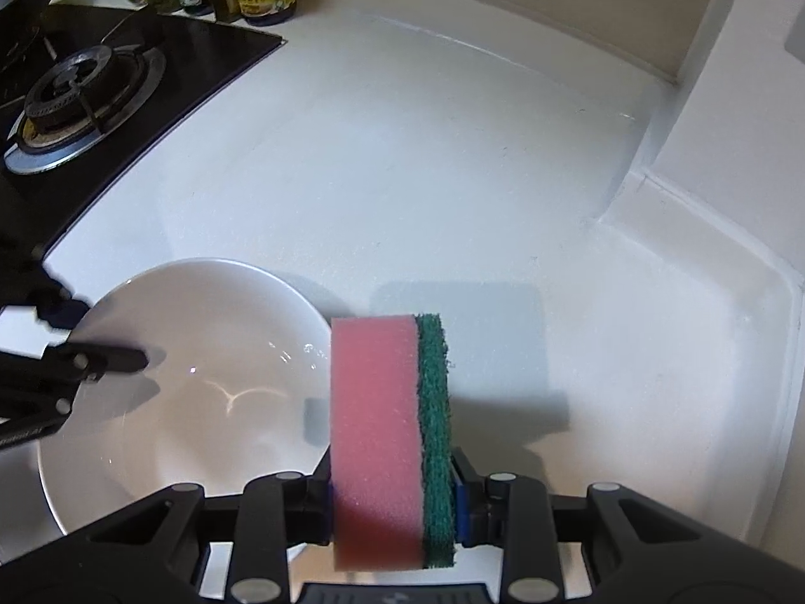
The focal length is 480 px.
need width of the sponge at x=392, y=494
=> 2.7 centimeters.
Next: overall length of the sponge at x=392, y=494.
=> 6.0 centimeters.
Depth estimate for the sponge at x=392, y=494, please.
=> 10.2 centimeters.
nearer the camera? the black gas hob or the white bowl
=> The white bowl.
